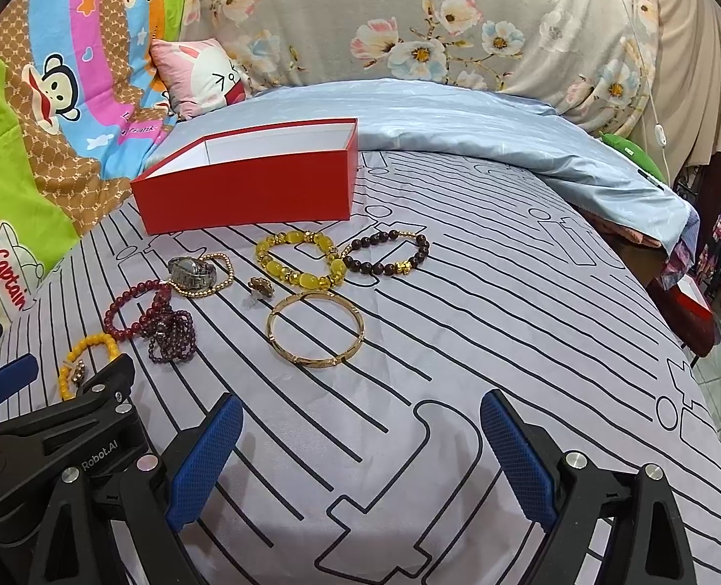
I want the one farther from the camera, the spot at 131,151 or the spot at 303,112.
=> the spot at 303,112
I need the actual distance from the spot at 549,220 to the spot at 131,151, not the on-screen one. Give it in mm.
=> 691 millimetres
What is the distance between the camera and the spot at 212,449? Give it in mm.
=> 82 millimetres
Estimate the distance between the camera and the spot at 287,191. Give it in mm.
=> 258 millimetres
depth of the spot at 585,253
Give it in mm.
=> 238 millimetres
